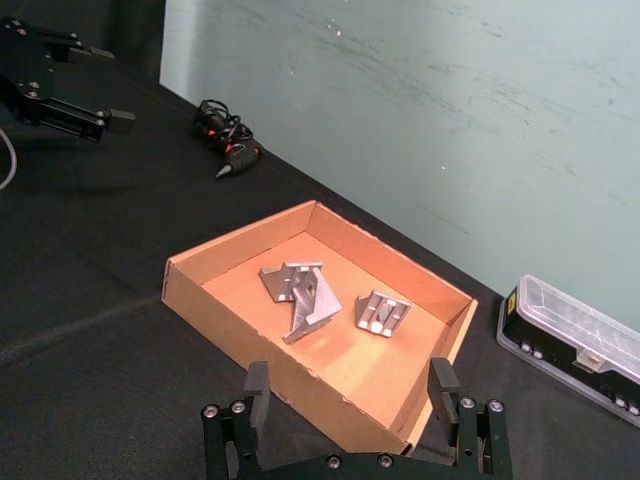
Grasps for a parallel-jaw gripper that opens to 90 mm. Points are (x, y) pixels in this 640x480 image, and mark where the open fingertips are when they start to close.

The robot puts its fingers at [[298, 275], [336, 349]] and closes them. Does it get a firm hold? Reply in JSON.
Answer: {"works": true}

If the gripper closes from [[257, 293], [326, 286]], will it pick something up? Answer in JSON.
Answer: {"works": true}

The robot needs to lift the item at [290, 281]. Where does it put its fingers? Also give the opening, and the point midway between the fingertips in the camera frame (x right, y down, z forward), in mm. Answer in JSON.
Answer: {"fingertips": [[280, 325], [343, 329]], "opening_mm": 53, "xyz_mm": [-5, 68, 307]}

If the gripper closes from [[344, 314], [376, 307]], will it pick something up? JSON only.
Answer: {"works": true}

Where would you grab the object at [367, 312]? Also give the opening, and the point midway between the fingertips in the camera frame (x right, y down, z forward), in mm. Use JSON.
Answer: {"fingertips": [[350, 311], [402, 326]], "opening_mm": 50, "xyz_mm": [50, 68, 344]}

